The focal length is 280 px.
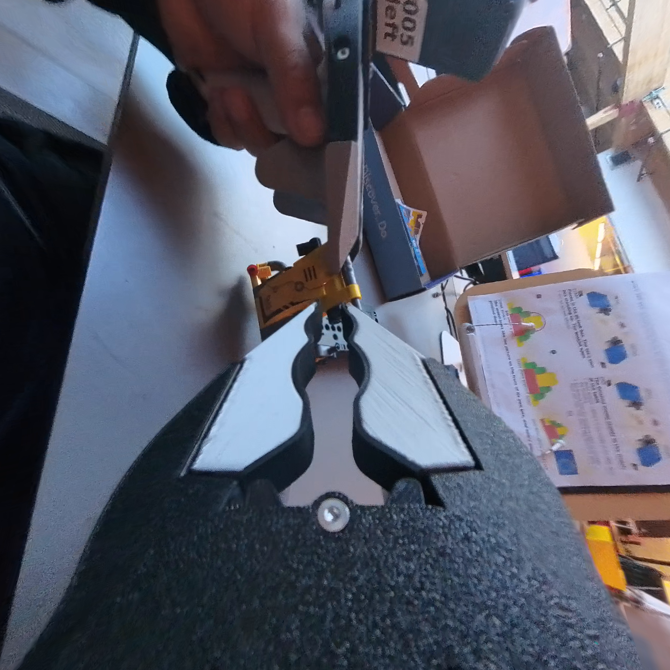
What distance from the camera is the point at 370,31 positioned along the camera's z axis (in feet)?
0.492

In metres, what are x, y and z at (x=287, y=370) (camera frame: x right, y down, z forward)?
(-0.016, 0.011, 0.091)

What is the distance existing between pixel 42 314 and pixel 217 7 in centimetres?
17.0

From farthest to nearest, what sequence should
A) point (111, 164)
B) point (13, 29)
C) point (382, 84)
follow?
point (13, 29) > point (382, 84) > point (111, 164)

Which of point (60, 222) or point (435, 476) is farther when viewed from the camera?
point (60, 222)

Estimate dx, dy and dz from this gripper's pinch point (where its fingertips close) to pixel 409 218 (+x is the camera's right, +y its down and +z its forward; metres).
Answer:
(0.145, -0.210, 0.390)

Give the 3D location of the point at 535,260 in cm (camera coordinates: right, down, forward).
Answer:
(125.7, -46.9, 176.2)

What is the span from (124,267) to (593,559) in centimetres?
226.3

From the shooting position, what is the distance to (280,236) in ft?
0.854

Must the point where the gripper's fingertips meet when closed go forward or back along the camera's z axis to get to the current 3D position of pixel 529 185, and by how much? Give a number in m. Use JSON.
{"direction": "forward", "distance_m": 0.362}

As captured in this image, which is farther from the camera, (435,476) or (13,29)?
(13,29)

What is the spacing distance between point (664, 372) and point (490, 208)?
35.9 cm

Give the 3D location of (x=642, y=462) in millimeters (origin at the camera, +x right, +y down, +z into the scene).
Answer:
(397, 165, 363)

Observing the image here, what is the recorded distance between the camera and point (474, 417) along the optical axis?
76 millimetres

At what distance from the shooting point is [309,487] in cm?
21.7

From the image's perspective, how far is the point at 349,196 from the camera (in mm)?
145

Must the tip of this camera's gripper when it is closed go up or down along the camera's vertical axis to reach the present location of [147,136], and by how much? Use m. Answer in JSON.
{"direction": "up", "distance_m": 0.116}

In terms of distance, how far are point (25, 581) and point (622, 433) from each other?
567 mm

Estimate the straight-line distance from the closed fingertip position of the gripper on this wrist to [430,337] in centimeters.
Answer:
39.1

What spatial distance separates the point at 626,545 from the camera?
135.37 inches

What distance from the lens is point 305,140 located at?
0.480ft

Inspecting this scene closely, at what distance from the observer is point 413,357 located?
0.322ft

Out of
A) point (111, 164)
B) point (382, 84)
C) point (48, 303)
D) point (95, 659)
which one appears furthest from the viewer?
point (382, 84)

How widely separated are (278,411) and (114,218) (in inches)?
6.29

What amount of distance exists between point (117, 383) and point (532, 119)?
2.371 feet

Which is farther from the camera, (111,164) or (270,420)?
(111,164)

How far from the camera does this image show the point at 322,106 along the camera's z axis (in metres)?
0.144
